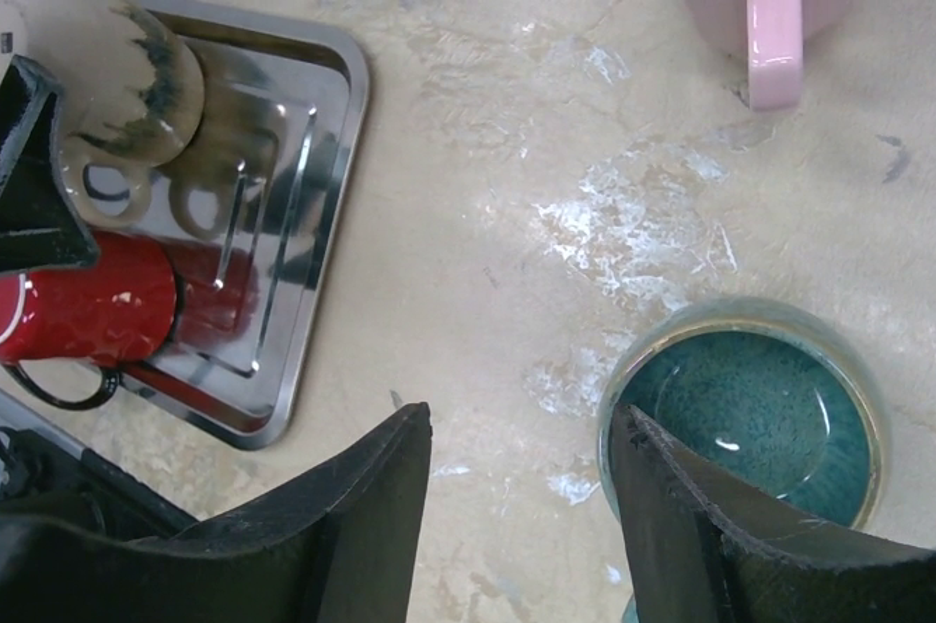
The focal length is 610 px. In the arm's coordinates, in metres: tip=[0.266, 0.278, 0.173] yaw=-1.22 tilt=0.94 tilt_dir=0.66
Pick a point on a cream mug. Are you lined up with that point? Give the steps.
Cream mug: at (121, 63)
Spot straight below the gripper: (643, 417)
Offset right in the picture ≈ -0.269 m
Offset up in the picture ≈ 0.190 m
Picture right, in the arm's axes = (cos(yaw), sin(yaw)) = (cos(-1.22), sin(-1.22)) = (0.344, -0.939)
Picture up, in the arm's axes = (-sin(yaw), cos(yaw)) = (0.939, 0.344)
Move = offset right × picture right + offset up × picture up = -0.269 × (0.344, -0.939) + 0.190 × (0.939, 0.344) = (0.086, 0.318) m
New position = tip + move = (0.266, 0.278) + (0.086, 0.318) = (0.352, 0.596) m
Distance to move = √(0.086² + 0.318²) = 0.329 m
Lined up (within 0.02 m)? 0.329 ≥ 0.02, so no
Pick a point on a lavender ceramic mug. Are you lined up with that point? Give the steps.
Lavender ceramic mug: at (761, 28)
Spot straight below the gripper: (643, 417)
Offset right in the picture ≈ 0.057 m
Offset up in the picture ≈ 0.121 m
Picture right, in the arm's axes = (cos(yaw), sin(yaw)) = (cos(-1.22), sin(-1.22)) = (0.344, -0.939)
Picture up, in the arm's axes = (-sin(yaw), cos(yaw)) = (0.939, 0.344)
Move = offset right × picture right + offset up × picture up = 0.057 × (0.344, -0.939) + 0.121 × (0.939, 0.344) = (0.133, -0.012) m
New position = tip + move = (0.266, 0.278) + (0.133, -0.012) = (0.399, 0.266) m
Distance to move = √(0.133² + (-0.012)²) = 0.134 m
Lined up (within 0.02 m)? 0.134 ≥ 0.02, so no
